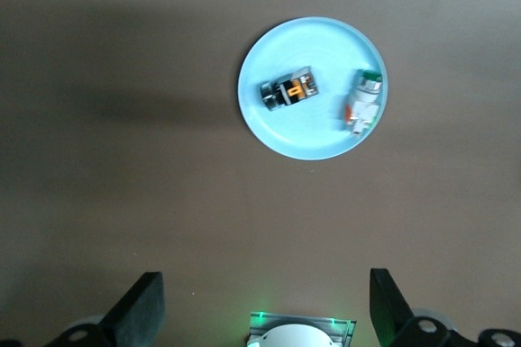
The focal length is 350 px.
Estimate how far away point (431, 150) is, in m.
0.488
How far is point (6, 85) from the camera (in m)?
0.457
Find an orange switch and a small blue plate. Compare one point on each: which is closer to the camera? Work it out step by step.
Orange switch: at (292, 91), depth ~ 41.9 cm
Small blue plate: at (297, 137), depth ~ 48.1 cm
Comparison: 41.9 < 48.1
Closer: orange switch
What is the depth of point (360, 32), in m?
0.407
